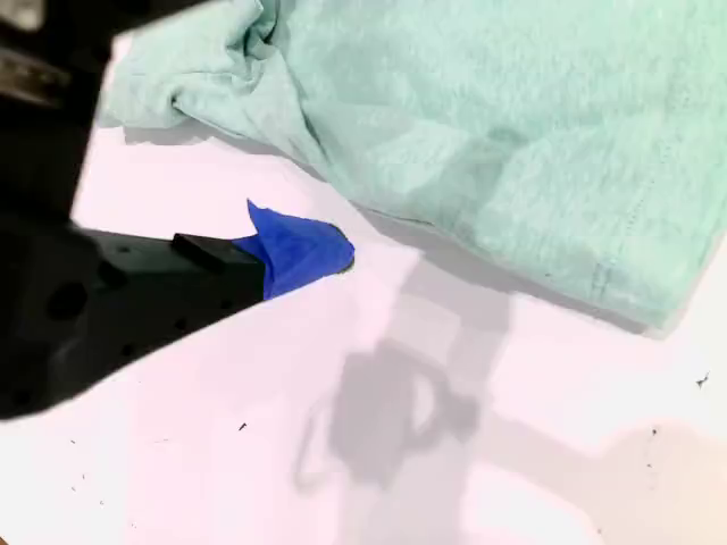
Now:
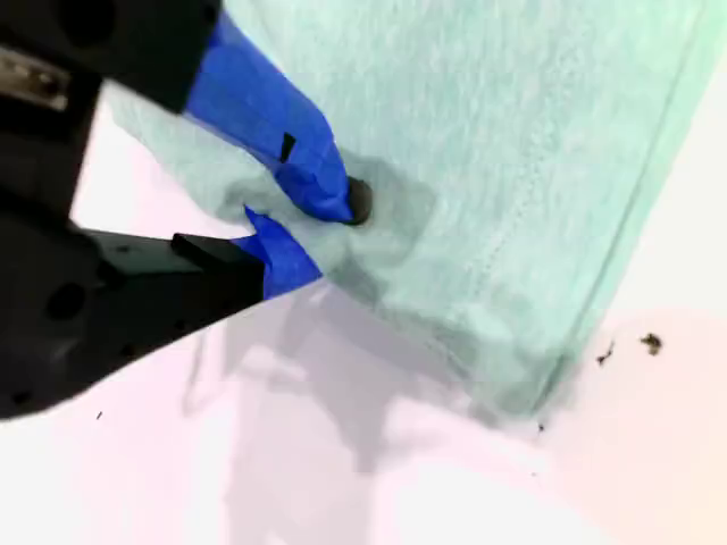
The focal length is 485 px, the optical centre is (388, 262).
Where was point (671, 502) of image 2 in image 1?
out of view
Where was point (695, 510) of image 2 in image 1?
out of view
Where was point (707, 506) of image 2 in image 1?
out of view
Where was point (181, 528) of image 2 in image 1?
[331, 512]
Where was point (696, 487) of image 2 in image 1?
out of view
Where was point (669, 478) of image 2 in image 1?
out of view
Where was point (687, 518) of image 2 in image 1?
out of view
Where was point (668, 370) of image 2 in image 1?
out of view
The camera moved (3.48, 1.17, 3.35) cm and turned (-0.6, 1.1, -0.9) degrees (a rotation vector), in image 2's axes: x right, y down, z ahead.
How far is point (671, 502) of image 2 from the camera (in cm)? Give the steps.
In image 1: out of view, so can't triangulate
Depth by eye: about 8.7 cm
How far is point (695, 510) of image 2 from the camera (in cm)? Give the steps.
In image 1: out of view, so can't triangulate
Depth by eye: about 8.5 cm
